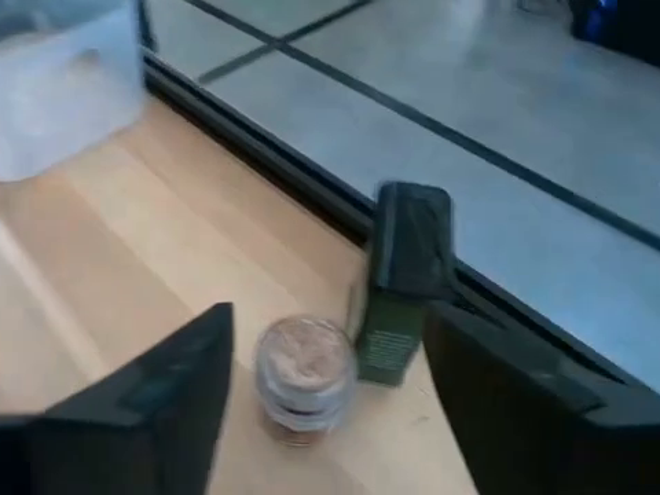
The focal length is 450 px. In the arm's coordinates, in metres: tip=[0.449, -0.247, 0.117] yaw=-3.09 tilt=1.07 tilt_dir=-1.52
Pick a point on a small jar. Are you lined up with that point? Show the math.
Small jar: pixel (307, 369)
Spot straight below the gripper: (314, 432)
Offset right in the picture: about -0.003 m
Offset up in the picture: about 0.016 m
Picture right, in the arm's axes = (cos(yaw), sin(yaw)) = (cos(-3.09), sin(-3.09)) = (-0.999, -0.052)
Picture up, in the arm's axes = (-sin(yaw), cos(yaw)) = (0.052, -0.999)
Move = offset right * picture right + offset up * picture up = -0.003 * (-0.999, -0.052) + 0.016 * (0.052, -0.999) = (0.004, -0.016) m
New position = tip + move = (0.449, -0.247) + (0.004, -0.016) = (0.453, -0.263) m
Distance to move = sqrt(0.004^2 + (-0.016)^2) = 0.016 m
Lined up (within 0.02 m)? 0.016 < 0.02, so yes
